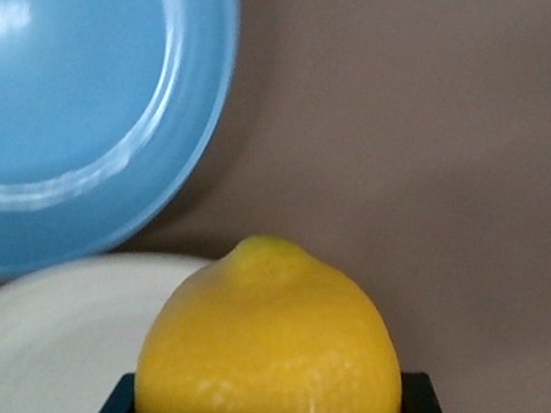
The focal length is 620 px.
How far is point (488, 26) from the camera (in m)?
0.242
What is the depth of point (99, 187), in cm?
24.1
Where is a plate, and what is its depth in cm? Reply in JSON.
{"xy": [19, 370], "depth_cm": 25.7}
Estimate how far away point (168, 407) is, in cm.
12.7
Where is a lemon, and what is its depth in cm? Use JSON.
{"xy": [268, 377], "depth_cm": 12.4}
